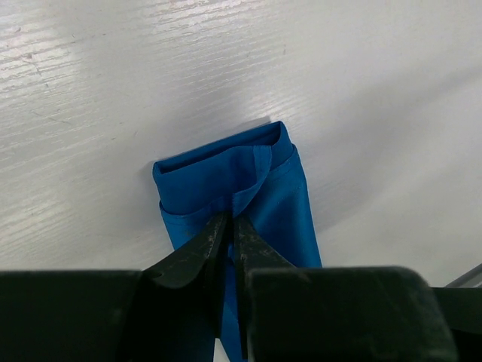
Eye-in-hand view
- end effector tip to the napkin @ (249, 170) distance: 0.026 m.
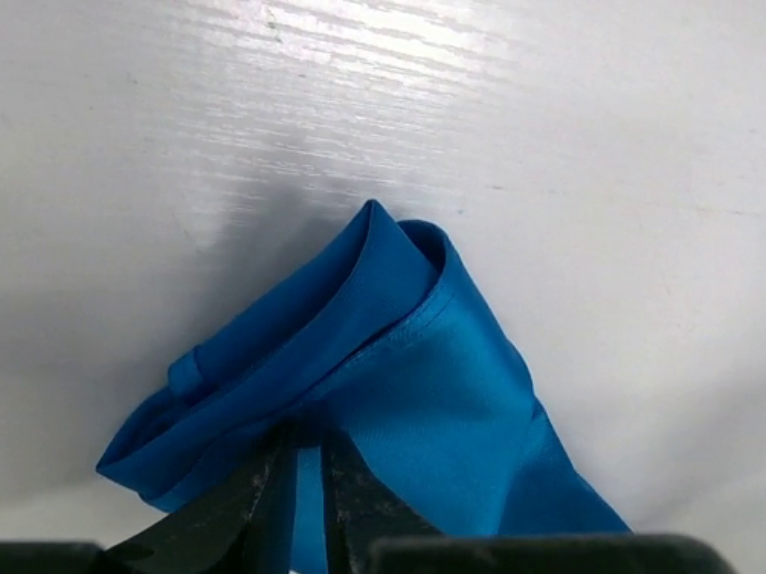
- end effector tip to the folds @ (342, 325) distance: 0.035 m.
